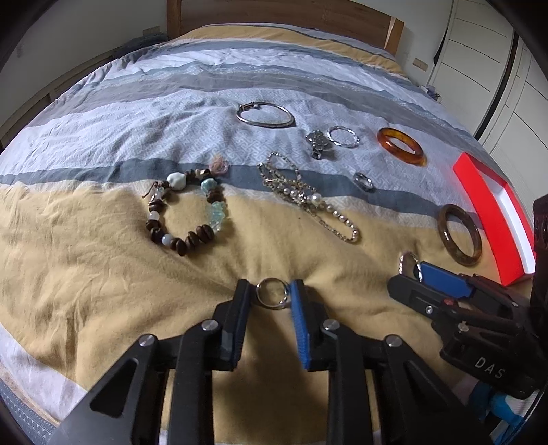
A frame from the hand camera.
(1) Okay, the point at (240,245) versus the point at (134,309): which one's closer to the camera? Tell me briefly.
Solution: Going with the point at (134,309).
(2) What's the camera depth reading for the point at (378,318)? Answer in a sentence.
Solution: Its depth is about 10.4 cm.
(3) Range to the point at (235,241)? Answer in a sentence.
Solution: It's about 12.8 cm away.
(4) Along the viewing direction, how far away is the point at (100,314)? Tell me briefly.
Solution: Somewhere near 8.6 cm.
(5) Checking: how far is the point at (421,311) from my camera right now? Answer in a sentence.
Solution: It's 9.7 cm away.
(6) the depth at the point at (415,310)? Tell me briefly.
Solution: 10.1 cm or so.
